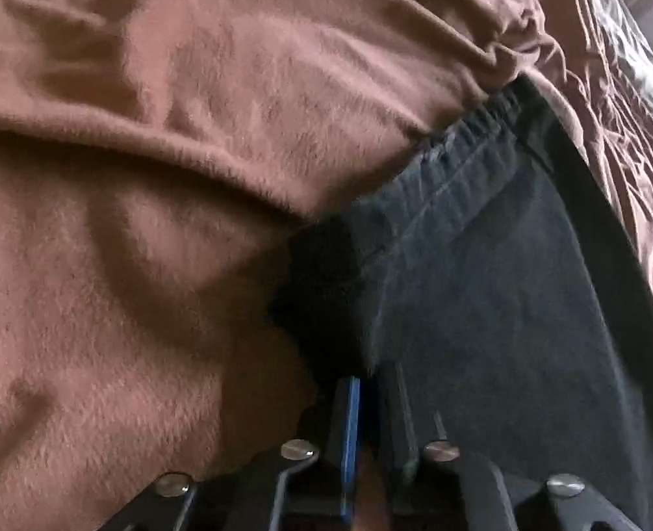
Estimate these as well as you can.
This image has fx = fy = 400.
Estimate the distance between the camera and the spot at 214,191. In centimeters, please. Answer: 11.4
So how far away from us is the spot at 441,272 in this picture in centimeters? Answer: 14.8
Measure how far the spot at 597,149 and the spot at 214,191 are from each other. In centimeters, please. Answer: 32.4
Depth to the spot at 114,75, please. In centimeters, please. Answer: 10.6
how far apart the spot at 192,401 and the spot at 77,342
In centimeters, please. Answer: 3.3
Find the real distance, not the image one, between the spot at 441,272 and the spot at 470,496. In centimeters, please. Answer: 9.8
